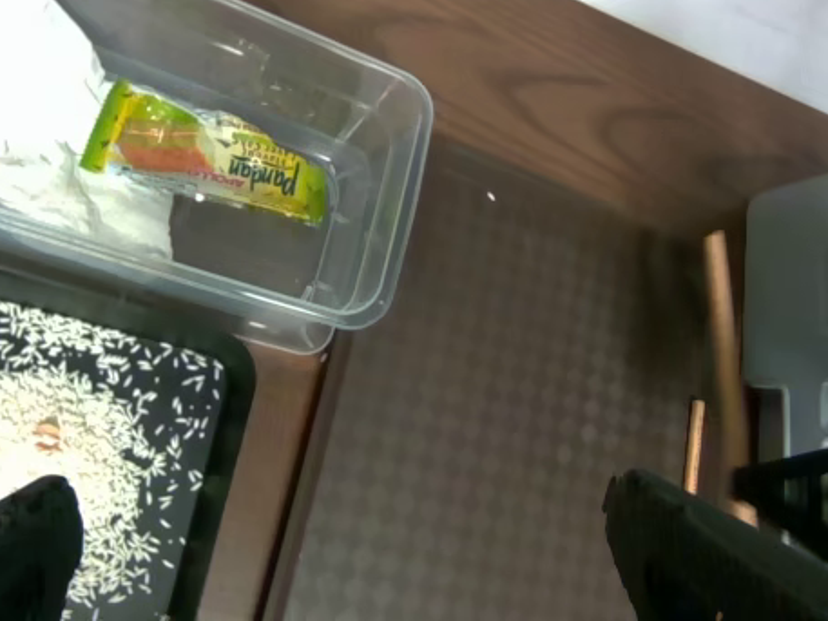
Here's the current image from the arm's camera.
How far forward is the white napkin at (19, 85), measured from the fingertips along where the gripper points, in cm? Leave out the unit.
24.5

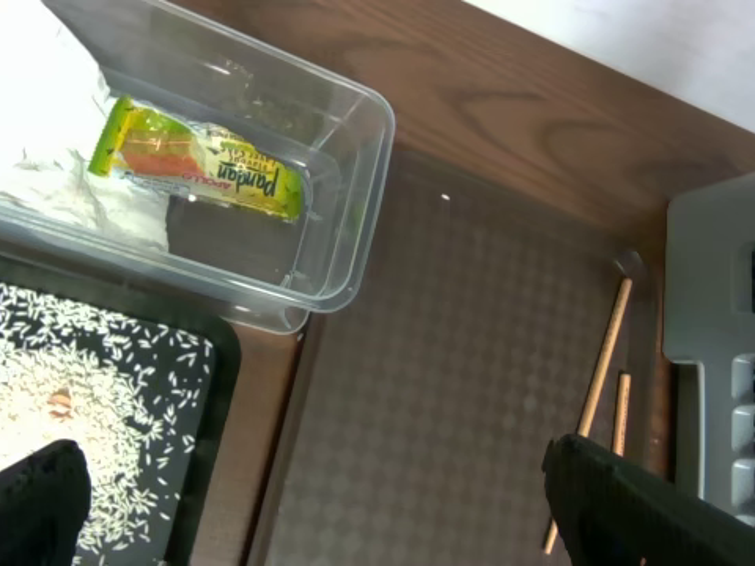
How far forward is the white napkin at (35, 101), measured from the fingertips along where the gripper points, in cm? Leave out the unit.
24.5

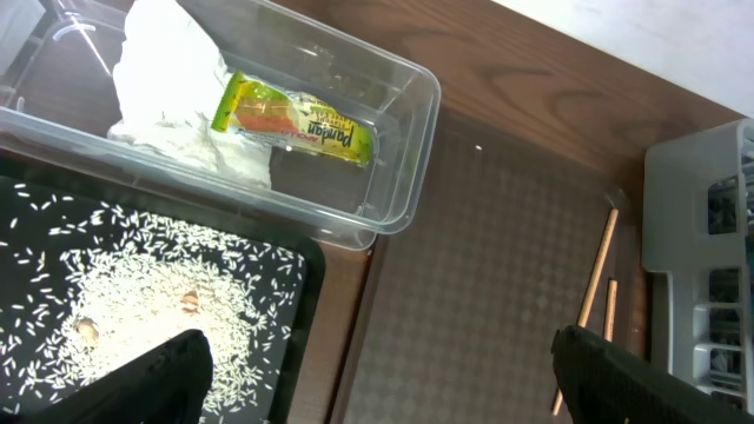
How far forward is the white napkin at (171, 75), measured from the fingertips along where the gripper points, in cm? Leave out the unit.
24.5

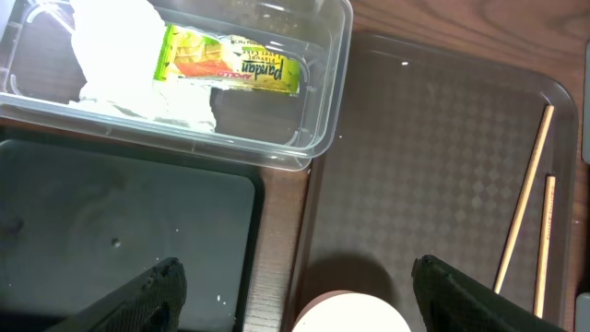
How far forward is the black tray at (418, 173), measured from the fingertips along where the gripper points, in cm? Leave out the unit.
22.5

